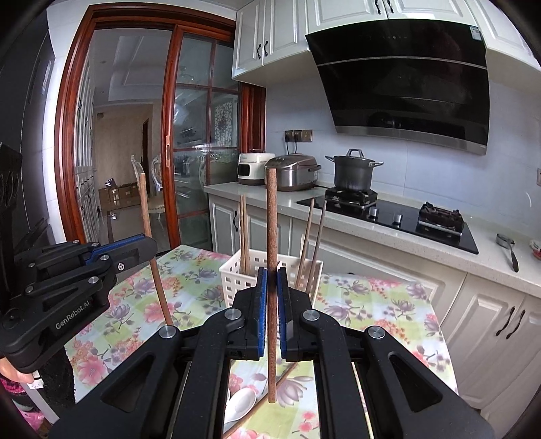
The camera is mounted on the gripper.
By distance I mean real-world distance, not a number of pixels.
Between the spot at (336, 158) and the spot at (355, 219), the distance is 34.6 centimeters.
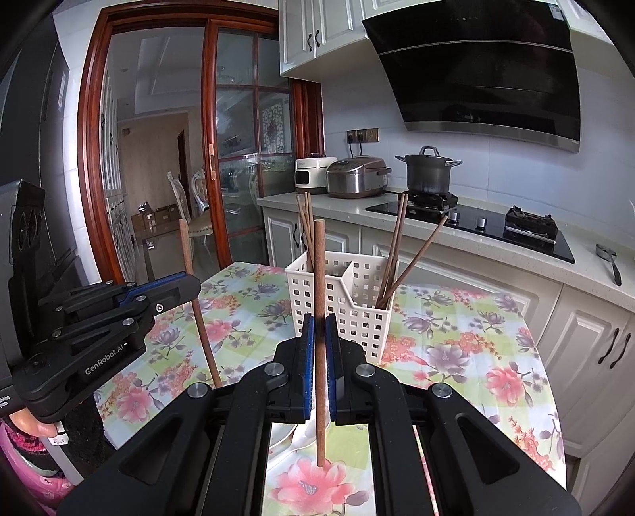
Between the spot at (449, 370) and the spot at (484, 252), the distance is 40.5 centimeters.
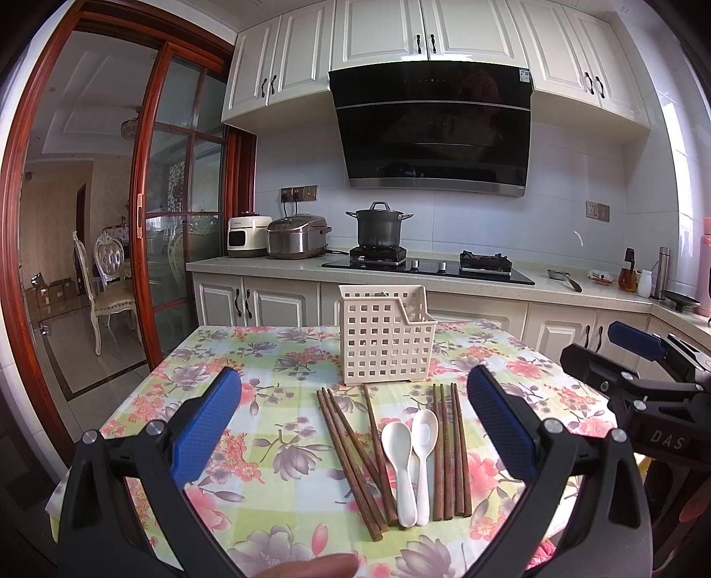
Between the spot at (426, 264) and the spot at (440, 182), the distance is 46.1 centimeters.
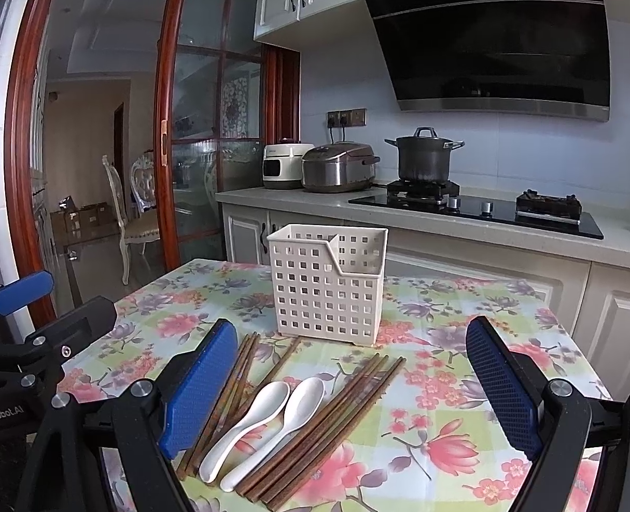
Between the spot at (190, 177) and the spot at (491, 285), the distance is 149.3 centimeters.
